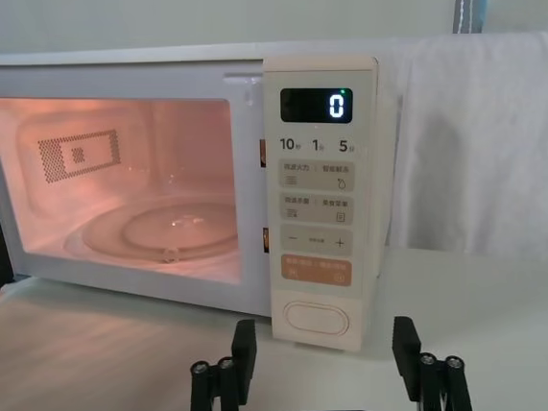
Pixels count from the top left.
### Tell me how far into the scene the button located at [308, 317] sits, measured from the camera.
33.0 centimetres

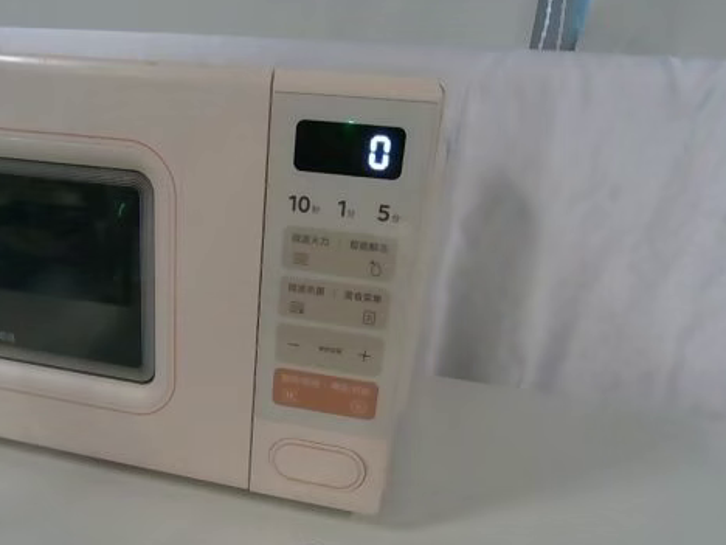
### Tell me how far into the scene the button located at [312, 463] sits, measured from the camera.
36.6 centimetres

